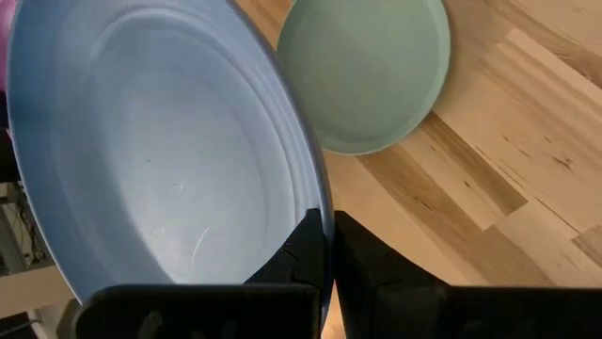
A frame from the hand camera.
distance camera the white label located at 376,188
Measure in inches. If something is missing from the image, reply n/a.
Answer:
n/a
Between the point at 502,65 and the point at 150,203, which is nearer the lens?
Answer:
The point at 150,203.
Find the blue plate and give the pixel. If something is missing from the image, reply n/a.
Answer:
161,160
